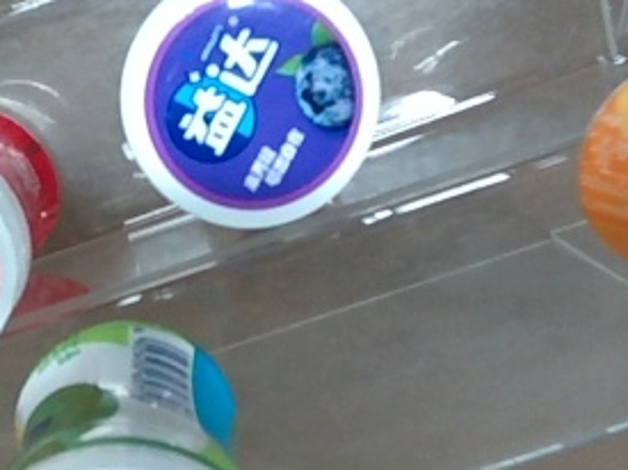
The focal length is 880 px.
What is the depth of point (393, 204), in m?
0.356
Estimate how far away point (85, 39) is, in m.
0.330
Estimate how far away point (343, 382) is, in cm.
37.7
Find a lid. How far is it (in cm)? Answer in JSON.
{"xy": [250, 83], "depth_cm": 18.2}
